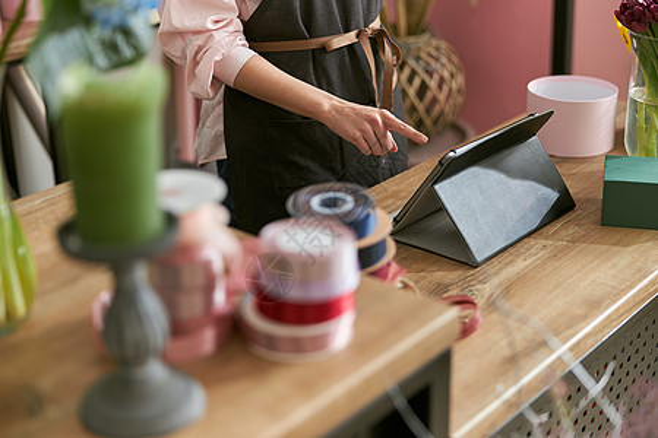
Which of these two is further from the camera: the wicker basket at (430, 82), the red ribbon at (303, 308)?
the wicker basket
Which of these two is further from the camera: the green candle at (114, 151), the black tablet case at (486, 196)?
the black tablet case
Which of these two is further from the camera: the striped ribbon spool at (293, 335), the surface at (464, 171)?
the surface at (464, 171)
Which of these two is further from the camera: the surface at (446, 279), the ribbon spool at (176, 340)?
the surface at (446, 279)
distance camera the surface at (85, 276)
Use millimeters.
approx. 1270 mm
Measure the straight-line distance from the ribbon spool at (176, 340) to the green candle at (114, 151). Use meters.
approx. 0.198 m
